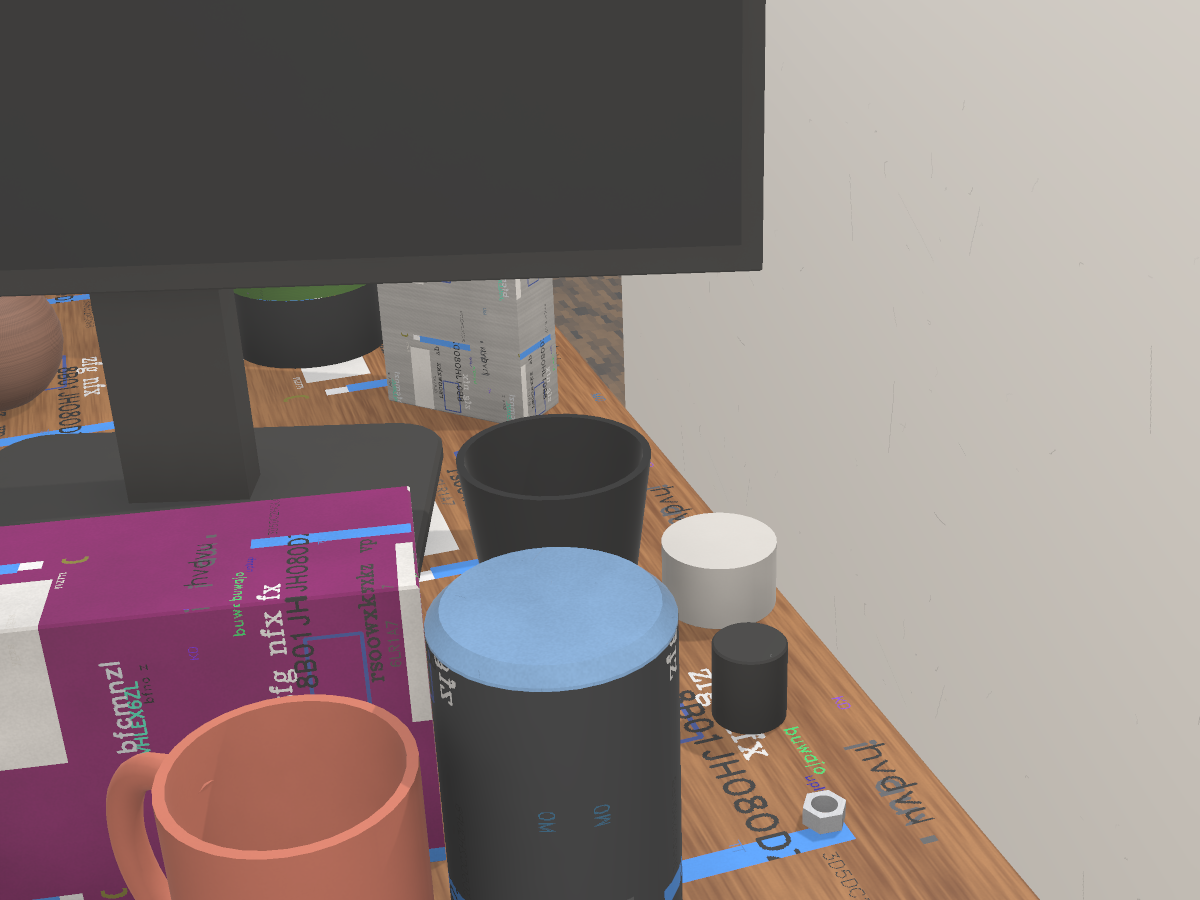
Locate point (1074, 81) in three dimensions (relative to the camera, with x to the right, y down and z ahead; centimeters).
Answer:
(21.6, -16.8, 70.9)

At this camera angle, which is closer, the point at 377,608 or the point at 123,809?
the point at 123,809

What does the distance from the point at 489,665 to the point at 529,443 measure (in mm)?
229

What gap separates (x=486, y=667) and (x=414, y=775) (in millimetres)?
32

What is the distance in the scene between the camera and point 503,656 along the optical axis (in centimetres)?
38.1

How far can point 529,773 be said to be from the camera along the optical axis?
387mm

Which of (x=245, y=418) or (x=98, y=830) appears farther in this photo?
(x=245, y=418)

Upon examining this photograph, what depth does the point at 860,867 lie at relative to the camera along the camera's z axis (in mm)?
487

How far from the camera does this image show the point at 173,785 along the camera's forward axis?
15.35 inches

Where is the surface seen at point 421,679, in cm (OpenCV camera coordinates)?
(-5.3, 6.9, 46.5)

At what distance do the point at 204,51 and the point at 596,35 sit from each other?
0.153 m

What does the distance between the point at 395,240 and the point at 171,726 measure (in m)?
0.251

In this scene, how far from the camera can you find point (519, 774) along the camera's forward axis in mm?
388

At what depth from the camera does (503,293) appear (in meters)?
0.758

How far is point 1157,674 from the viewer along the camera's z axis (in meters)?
0.724

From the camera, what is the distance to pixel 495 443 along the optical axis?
59.4cm

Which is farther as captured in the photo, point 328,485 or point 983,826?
point 983,826
